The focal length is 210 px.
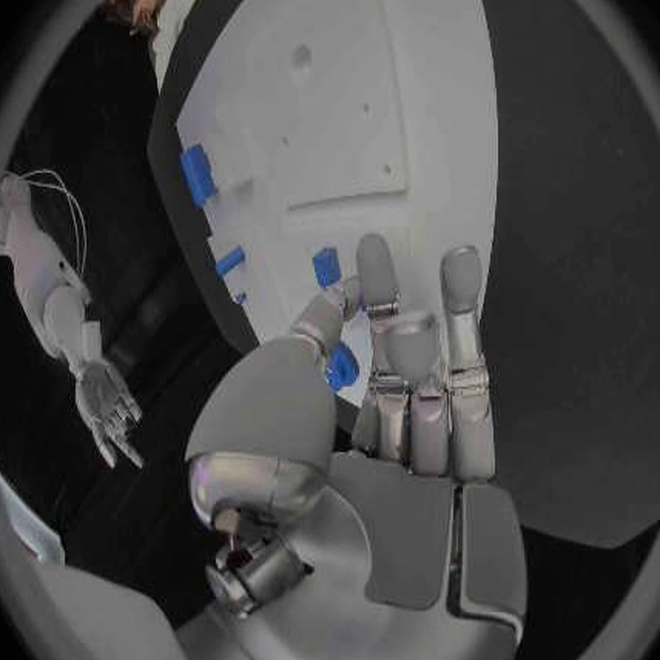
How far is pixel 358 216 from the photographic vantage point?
0.14 meters

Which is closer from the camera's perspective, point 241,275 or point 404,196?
point 404,196

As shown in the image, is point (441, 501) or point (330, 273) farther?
point (330, 273)

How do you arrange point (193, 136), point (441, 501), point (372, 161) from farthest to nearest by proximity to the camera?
point (193, 136) > point (372, 161) > point (441, 501)

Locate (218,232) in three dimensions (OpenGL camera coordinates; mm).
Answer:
(-179, 125, -296)

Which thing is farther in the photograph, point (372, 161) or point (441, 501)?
point (372, 161)

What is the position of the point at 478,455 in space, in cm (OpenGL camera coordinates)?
(6.1, -4.2, -6.6)

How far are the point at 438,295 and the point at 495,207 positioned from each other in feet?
0.19

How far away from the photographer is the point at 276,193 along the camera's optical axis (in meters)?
0.18

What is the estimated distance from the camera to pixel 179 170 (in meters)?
0.30

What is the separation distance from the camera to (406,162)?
9.8 cm

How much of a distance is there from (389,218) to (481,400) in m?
0.10

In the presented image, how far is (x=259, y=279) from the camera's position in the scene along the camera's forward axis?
275 mm

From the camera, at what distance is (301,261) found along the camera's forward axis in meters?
0.20

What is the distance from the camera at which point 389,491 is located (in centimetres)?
6.4

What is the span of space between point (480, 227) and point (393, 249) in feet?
0.19

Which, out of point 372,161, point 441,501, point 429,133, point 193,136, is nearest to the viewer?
point 441,501

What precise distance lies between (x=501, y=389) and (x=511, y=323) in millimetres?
52

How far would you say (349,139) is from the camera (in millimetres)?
104

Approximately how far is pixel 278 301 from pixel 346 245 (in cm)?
14.7

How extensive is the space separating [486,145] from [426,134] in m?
0.03

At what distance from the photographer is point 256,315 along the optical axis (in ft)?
1.15

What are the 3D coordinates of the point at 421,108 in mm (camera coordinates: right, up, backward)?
(45, 91, -77)
